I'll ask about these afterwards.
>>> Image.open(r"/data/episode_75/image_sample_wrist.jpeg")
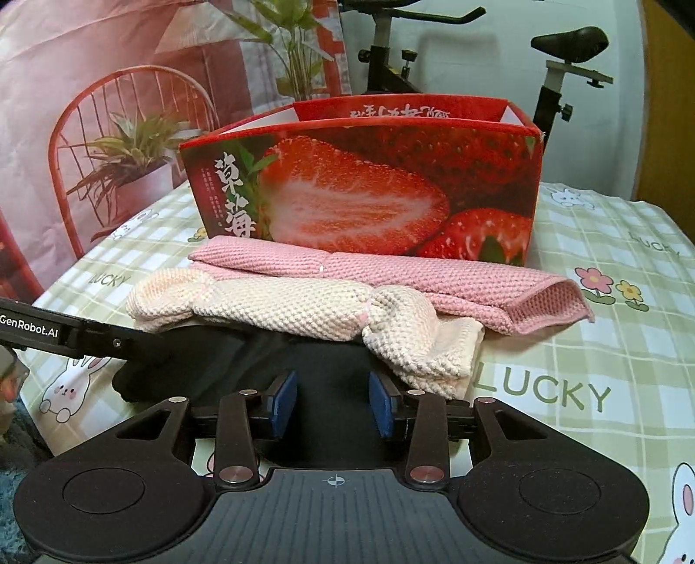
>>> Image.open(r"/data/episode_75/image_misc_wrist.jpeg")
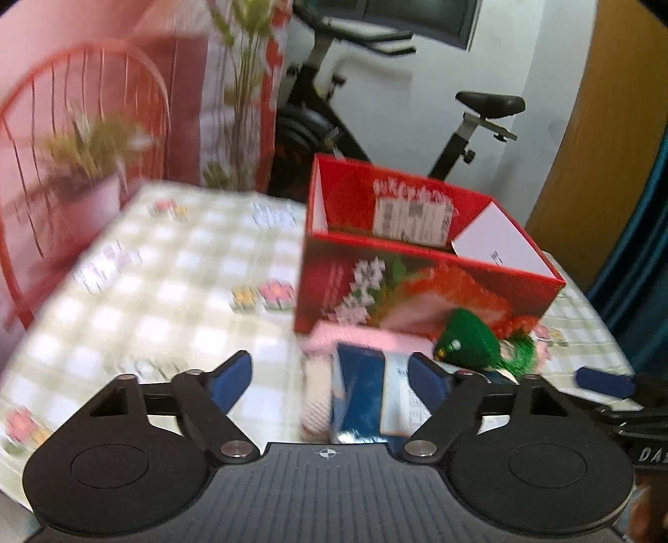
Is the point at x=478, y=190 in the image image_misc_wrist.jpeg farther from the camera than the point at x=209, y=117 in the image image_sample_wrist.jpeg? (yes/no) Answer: Yes
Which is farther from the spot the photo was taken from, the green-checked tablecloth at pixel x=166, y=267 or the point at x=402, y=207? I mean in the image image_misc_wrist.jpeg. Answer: The point at x=402, y=207
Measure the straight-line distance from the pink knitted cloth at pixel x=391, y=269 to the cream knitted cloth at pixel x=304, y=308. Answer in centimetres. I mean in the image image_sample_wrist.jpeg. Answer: 6.9 cm
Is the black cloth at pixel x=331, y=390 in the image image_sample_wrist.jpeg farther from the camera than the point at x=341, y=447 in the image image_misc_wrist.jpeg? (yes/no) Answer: Yes
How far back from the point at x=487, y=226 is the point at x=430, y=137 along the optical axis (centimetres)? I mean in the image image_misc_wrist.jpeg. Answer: 74.0 cm
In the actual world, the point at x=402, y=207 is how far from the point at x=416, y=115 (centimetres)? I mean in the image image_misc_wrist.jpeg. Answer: 94.1 cm
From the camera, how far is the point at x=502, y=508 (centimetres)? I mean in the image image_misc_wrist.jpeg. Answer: 3.8 cm
